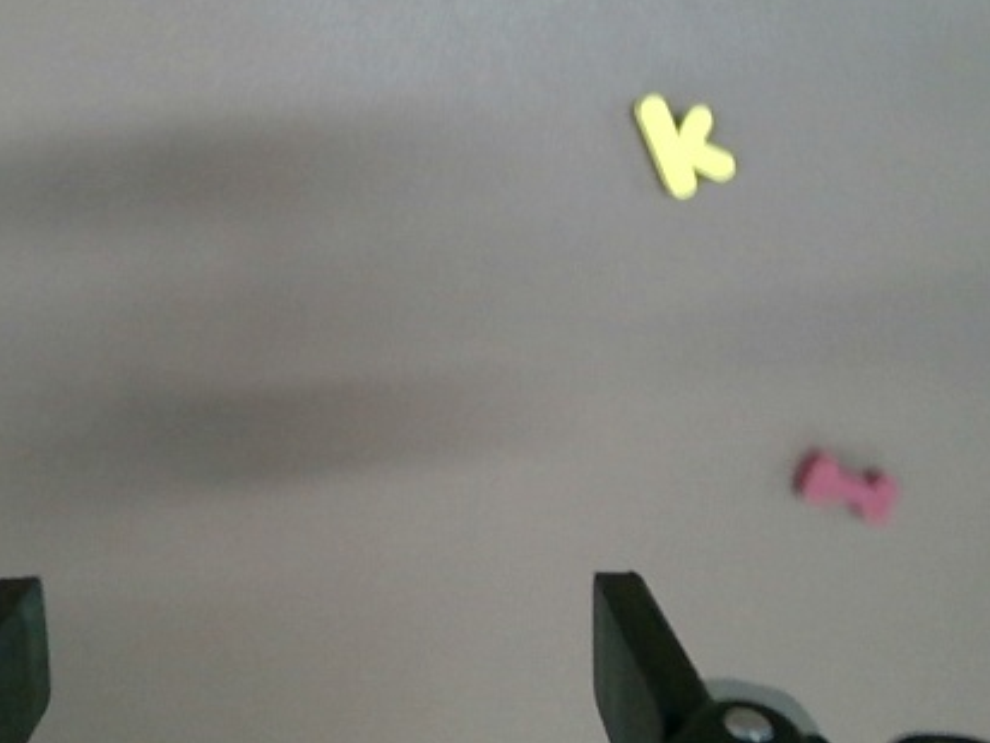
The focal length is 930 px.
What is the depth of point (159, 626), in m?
0.327
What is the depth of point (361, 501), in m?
0.321
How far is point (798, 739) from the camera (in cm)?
10.2
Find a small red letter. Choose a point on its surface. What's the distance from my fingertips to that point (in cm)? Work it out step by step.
Where the fingertips would meet: pixel (321, 587), depth ≈ 16.4 cm
Small red letter: pixel (847, 486), depth ≈ 31.9 cm
Forward = object depth − fingertip depth = 31.9 − 16.4 = 15.5 cm
Right of the fingertips ≈ 17.1 cm
Down from the fingertips ≈ 2.2 cm
Straight-line distance = √(forward² + right² + down²) = √(15.5² + 17.1² + 2.2²) = 23.2 cm
